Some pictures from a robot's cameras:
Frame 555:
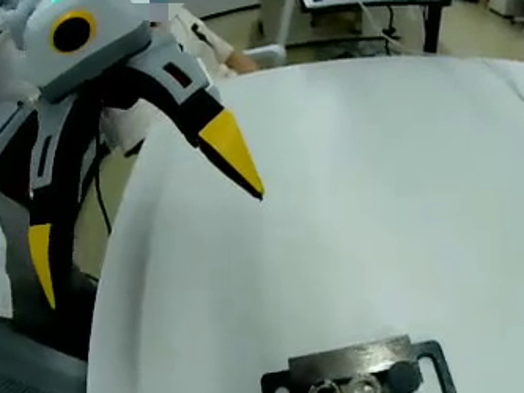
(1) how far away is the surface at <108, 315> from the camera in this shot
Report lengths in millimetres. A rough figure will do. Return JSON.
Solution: {"value_mm": 295}
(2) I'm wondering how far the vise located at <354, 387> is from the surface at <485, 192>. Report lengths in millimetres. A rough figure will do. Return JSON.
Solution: {"value_mm": 249}
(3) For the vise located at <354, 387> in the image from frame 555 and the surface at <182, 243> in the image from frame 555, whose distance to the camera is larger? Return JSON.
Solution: {"value": "surface at <182, 243> in the image from frame 555"}
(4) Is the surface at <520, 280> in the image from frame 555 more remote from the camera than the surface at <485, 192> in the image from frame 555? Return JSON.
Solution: {"value": false}
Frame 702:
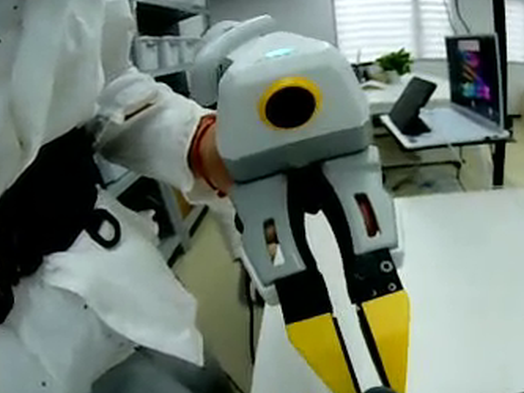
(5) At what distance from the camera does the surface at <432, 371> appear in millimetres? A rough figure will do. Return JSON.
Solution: {"value_mm": 281}
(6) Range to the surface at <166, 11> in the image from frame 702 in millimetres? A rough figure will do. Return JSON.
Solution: {"value_mm": 2301}
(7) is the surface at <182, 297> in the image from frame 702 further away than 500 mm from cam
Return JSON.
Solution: {"value": false}
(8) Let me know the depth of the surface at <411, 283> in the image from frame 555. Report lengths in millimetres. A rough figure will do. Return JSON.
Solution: {"value_mm": 243}
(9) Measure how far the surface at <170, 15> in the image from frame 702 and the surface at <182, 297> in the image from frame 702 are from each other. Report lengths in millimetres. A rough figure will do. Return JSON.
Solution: {"value_mm": 2818}
